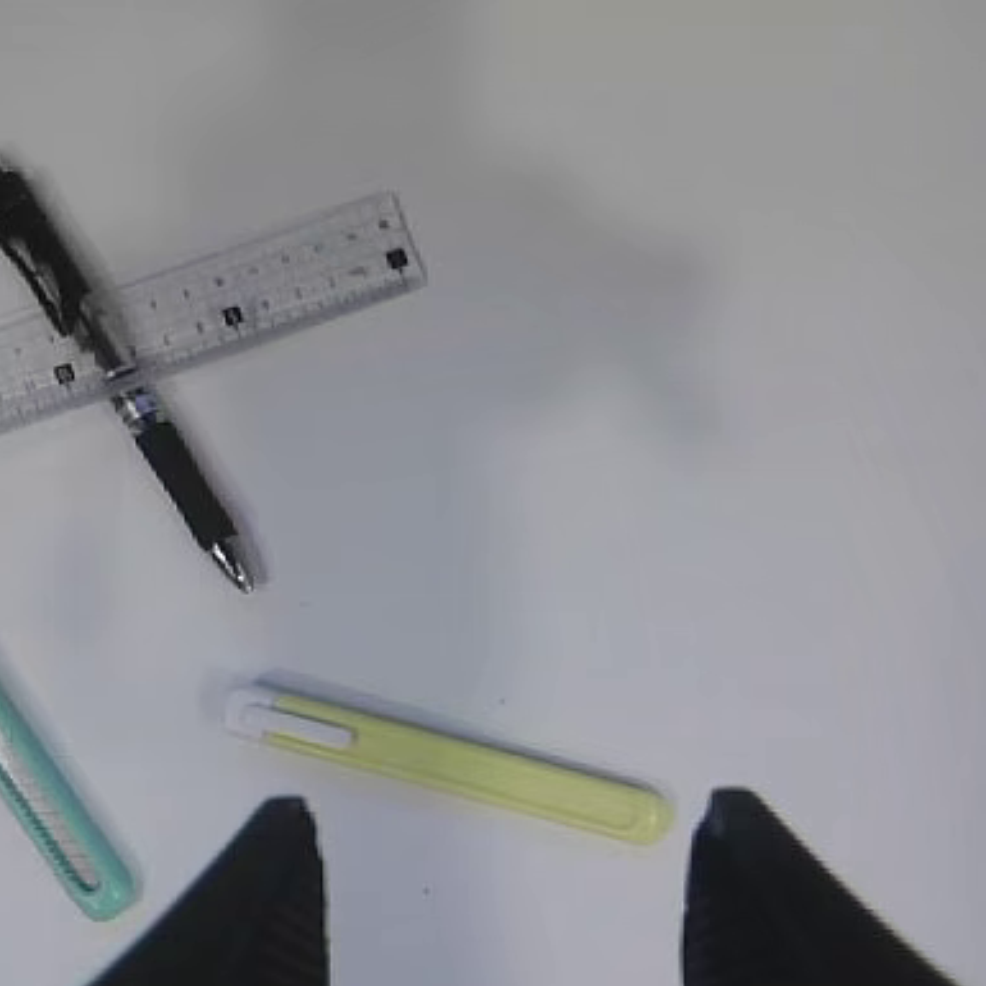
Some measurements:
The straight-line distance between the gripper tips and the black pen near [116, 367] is 276 millimetres.
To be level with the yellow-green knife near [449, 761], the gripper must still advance 200 millimetres.
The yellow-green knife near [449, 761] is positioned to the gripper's left.
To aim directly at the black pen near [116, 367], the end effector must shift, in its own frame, down.
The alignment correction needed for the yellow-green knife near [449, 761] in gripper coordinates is 10 millimetres left and 123 millimetres down.
